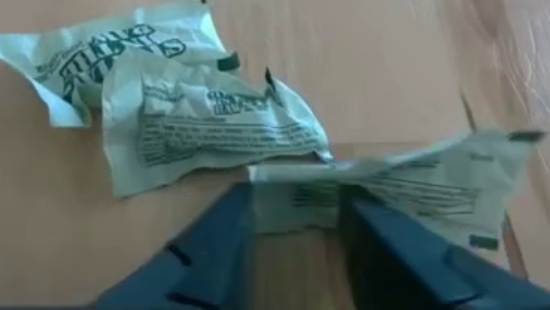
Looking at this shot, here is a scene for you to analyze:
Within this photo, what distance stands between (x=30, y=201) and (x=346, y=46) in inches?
3.47

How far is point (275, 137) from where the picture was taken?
10.8cm

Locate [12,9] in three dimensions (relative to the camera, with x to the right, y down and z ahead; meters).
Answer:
(-0.069, -0.038, 0.123)

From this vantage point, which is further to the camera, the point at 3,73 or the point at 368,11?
the point at 368,11

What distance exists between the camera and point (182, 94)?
0.109 m

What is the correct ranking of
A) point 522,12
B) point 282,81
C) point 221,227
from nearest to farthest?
point 221,227, point 282,81, point 522,12

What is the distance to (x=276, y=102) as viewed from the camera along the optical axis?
0.113 m

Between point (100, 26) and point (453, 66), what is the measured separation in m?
0.095

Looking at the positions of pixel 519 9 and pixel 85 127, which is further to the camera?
pixel 519 9

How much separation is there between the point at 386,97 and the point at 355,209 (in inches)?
1.75

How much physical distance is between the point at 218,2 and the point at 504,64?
0.083 meters

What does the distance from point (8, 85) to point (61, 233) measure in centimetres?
4.0

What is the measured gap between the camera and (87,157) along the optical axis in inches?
4.34

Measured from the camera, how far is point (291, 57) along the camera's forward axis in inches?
5.10

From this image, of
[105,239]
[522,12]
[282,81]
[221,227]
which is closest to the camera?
[221,227]

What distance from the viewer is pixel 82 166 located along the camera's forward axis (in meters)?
0.109

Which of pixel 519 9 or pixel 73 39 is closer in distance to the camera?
pixel 73 39

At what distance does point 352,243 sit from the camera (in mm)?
97

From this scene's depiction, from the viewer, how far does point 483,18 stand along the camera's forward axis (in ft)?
0.477

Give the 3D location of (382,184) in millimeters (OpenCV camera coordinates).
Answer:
(22, 6, 100)

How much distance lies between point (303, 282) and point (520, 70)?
0.088m

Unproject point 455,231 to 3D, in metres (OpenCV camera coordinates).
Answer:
(0.038, 0.016, 0.105)

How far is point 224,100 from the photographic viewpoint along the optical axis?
110mm
